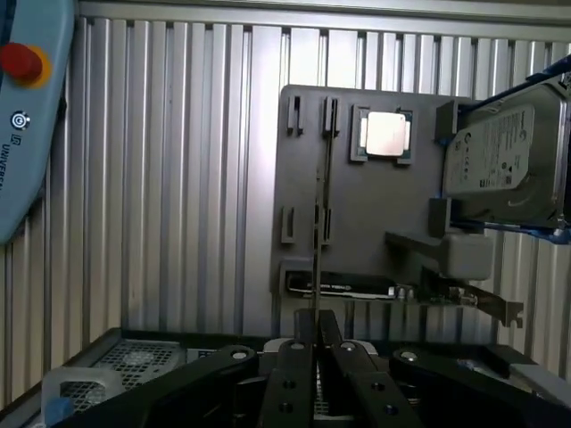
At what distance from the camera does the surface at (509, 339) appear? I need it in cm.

37.9 centimetres.

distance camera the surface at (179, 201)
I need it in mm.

361 millimetres.

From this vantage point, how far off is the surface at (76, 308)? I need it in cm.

36.0 centimetres.

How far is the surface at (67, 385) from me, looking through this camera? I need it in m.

0.233 metres.

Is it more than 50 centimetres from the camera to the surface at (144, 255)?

No.

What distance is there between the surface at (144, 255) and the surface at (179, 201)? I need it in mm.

67 millimetres.

